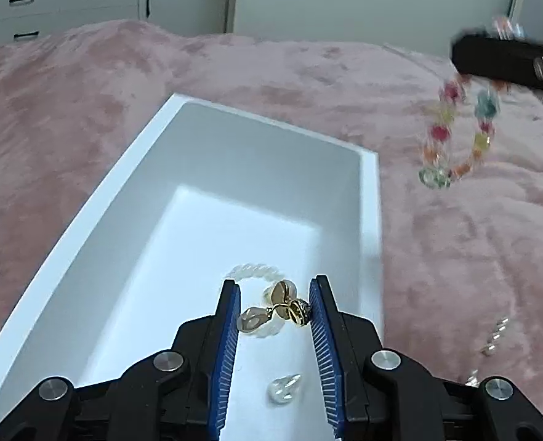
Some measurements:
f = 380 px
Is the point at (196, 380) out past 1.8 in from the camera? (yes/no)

Yes.

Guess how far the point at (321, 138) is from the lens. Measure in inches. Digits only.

12.2

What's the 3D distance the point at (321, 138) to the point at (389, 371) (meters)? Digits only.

0.256

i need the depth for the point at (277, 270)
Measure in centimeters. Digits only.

32.9

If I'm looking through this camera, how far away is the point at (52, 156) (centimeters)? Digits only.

31.9

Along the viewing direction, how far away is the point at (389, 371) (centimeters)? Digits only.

7.6

